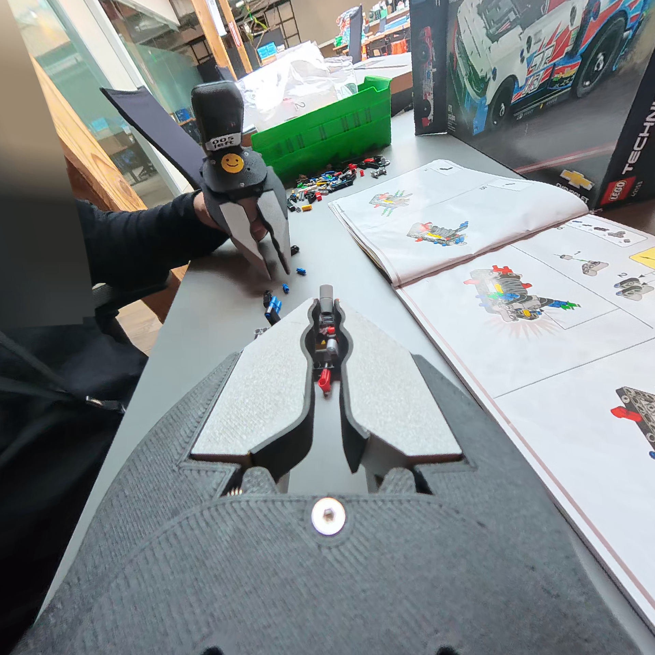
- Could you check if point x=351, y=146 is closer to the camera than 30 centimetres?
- No
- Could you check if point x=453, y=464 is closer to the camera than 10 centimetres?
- Yes
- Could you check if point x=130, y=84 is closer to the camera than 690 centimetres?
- Yes
